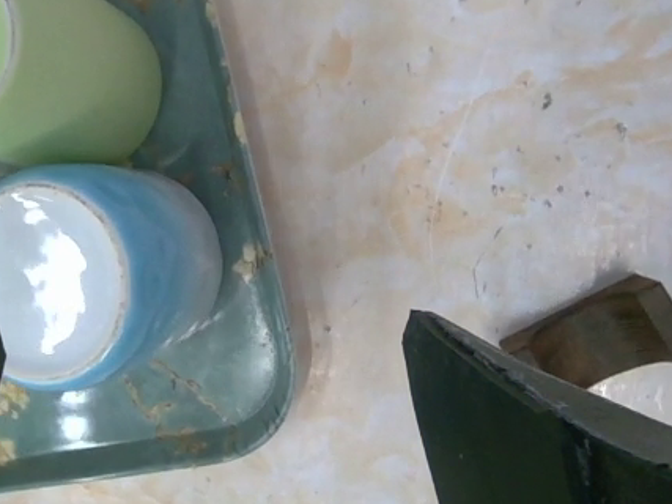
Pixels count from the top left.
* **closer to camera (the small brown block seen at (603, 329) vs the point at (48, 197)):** the point at (48, 197)
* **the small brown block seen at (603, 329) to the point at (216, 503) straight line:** 19 cm
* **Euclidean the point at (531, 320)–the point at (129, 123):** 19 cm
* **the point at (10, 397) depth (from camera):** 33 cm
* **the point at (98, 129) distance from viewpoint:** 26 cm
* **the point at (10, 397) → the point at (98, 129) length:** 16 cm
